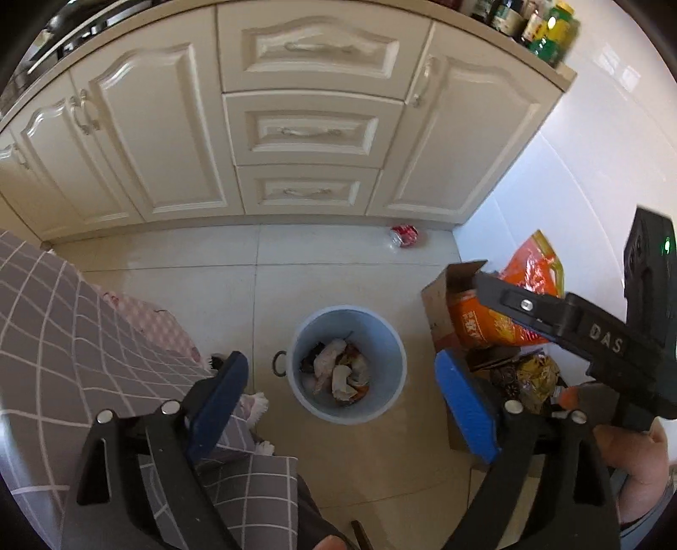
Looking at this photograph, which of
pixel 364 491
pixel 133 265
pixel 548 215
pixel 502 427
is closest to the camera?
pixel 502 427

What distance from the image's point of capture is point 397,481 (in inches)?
24.17

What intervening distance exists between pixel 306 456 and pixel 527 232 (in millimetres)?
923

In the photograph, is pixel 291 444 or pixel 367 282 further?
pixel 367 282

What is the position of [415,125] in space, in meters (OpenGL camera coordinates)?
(0.184, 0.389, -0.541)

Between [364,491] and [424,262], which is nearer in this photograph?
[364,491]

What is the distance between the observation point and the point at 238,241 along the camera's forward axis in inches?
33.95

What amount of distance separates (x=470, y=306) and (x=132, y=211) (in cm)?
116.5

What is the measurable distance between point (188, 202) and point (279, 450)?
80.9cm

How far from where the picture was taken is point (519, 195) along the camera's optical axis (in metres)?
0.634

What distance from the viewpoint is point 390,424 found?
0.696m

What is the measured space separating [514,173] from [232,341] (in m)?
1.026

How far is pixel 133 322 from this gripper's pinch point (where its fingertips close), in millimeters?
324

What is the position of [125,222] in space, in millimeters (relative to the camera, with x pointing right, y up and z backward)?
(-821, 230, -724)

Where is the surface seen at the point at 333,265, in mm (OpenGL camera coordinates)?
(-26, 59, -883)

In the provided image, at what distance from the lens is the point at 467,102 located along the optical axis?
460mm

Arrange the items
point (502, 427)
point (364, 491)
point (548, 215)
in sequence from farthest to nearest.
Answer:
point (364, 491) → point (548, 215) → point (502, 427)

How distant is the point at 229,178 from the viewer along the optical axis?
0.655 m

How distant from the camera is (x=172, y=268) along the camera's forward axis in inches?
30.67

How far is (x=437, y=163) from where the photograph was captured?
2.183 feet

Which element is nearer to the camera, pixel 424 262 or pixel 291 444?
pixel 291 444

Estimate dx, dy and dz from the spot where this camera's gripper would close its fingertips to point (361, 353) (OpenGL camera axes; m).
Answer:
(0.060, -0.170, -0.601)

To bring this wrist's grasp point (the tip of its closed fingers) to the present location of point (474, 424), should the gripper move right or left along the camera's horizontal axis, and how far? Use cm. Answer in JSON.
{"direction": "right", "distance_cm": 4.8}

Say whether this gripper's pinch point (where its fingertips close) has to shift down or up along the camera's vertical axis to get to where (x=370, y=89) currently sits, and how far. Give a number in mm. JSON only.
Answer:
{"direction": "up", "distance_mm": 454}

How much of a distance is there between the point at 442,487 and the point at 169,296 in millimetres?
1117

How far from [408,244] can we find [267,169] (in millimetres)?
574

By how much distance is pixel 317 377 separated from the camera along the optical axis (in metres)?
0.675
